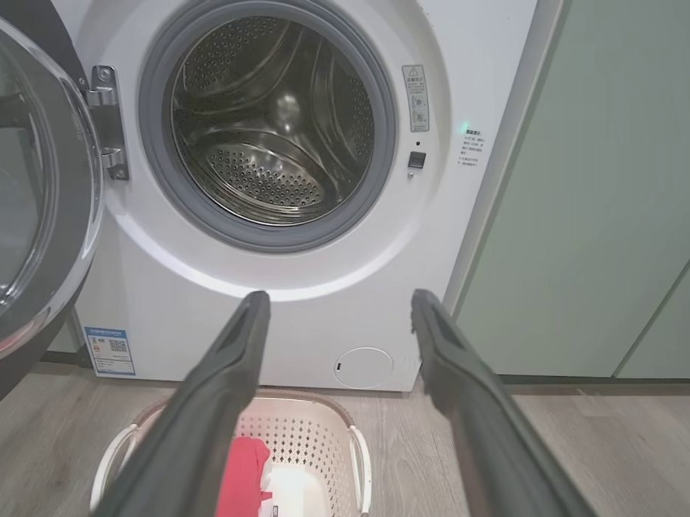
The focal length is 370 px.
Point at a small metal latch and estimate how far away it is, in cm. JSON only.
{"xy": [103, 94], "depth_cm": 42.9}
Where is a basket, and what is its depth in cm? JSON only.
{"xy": [321, 485], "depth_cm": 56.3}
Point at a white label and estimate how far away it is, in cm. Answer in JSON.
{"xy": [109, 349], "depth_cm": 63.7}
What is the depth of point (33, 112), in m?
0.321
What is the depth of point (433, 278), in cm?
60.2
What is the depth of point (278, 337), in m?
0.644
